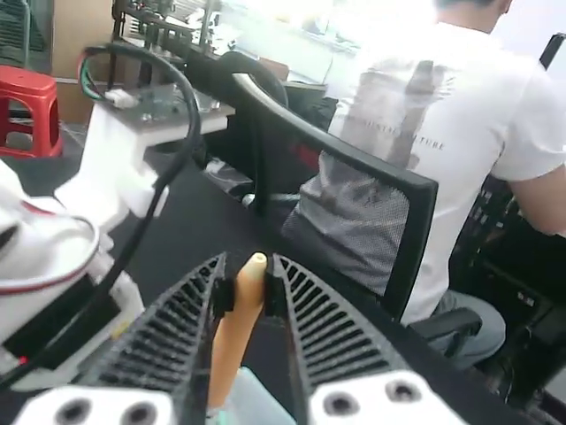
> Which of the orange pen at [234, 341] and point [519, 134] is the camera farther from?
Point [519, 134]
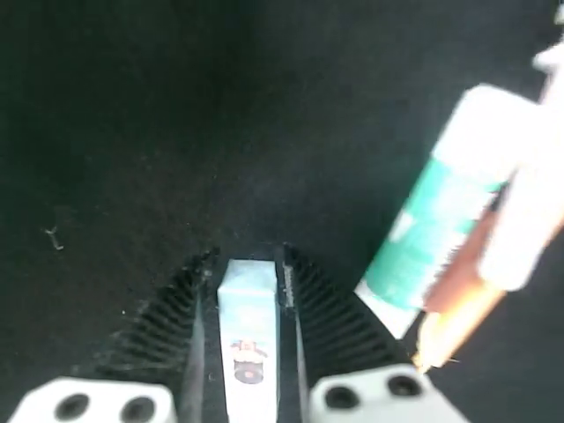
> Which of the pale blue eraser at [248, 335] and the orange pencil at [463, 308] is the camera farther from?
The orange pencil
